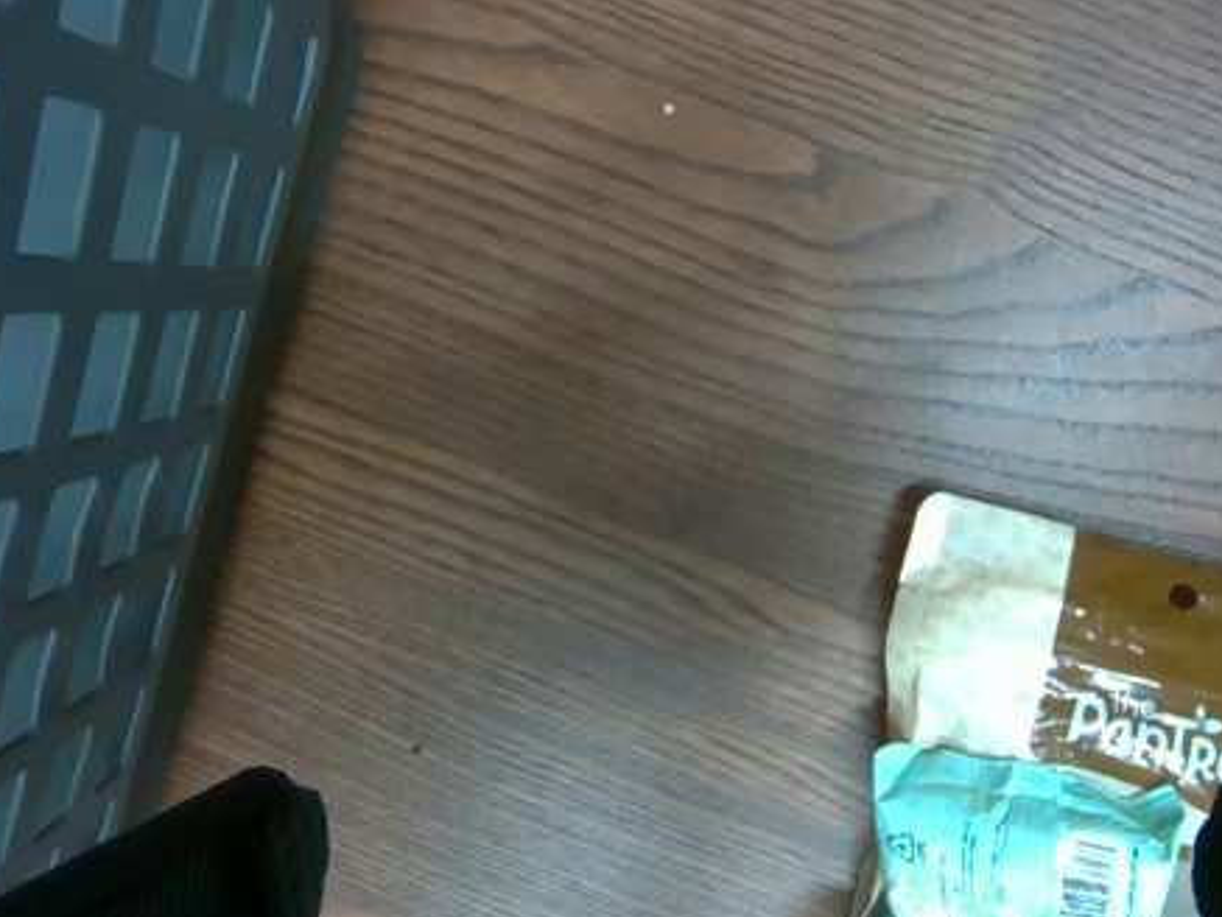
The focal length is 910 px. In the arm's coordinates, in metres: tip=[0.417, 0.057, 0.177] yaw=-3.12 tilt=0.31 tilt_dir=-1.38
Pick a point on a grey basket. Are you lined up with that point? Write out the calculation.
Grey basket: pixel (88, 163)
Going straight down, the gripper lands at: (776, 524)
Error right in the picture: about -0.115 m
Error up in the picture: about 0.081 m
Picture right, in the arm's axes = (cos(yaw), sin(yaw)) = (cos(-3.12), sin(-3.12)) = (-1.000, -0.022)
Picture up, in the arm's axes = (-sin(yaw), cos(yaw)) = (0.022, -1.000)
Move = error right * picture right + error up * picture up = -0.115 * (-1.000, -0.022) + 0.081 * (0.022, -1.000) = (0.117, -0.078) m
Target = tip + move = (0.417, 0.057) + (0.117, -0.078) = (0.534, -0.021) m
Length of the move = sqrt(0.117^2 + (-0.078)^2) = 0.141 m
Lined up (within 0.02 m)? 0.141 >= 0.02, so no
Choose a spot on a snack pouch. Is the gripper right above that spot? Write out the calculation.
Snack pouch: pixel (1108, 658)
Going straight down, the gripper lands at: (776, 524)
Error right in the picture: about 0.090 m
Error up in the picture: about -0.029 m
Picture right, in the arm's axes = (cos(yaw), sin(yaw)) = (cos(-3.12), sin(-3.12)) = (-1.000, -0.022)
Picture up, in the arm's axes = (-sin(yaw), cos(yaw)) = (0.022, -1.000)
Move = error right * picture right + error up * picture up = 0.090 * (-1.000, -0.022) + (-0.029) * (0.022, -1.000) = (-0.091, 0.027) m
Target = tip + move = (0.417, 0.057) + (-0.091, 0.027) = (0.326, 0.084) m
Length of the move = sqrt((-0.091)^2 + 0.027^2) = 0.095 m
Lined up (within 0.02 m)? 0.095 >= 0.02, so no
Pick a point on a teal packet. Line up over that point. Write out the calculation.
Teal packet: pixel (1027, 854)
Going straight down, the gripper lands at: (776, 524)
Error right in the picture: about 0.068 m
Error up in the picture: about -0.078 m
Picture right, in the arm's axes = (cos(yaw), sin(yaw)) = (cos(-3.12), sin(-3.12)) = (-1.000, -0.022)
Picture up, in the arm's axes = (-sin(yaw), cos(yaw)) = (0.022, -1.000)
Move = error right * picture right + error up * picture up = 0.068 * (-1.000, -0.022) + (-0.078) * (0.022, -1.000) = (-0.070, 0.077) m
Target = tip + move = (0.417, 0.057) + (-0.070, 0.077) = (0.347, 0.134) m
Length of the move = sqrt((-0.070)^2 + 0.077^2) = 0.104 m
Lined up before the move (within 0.02 m)? 0.104 >= 0.02, so no
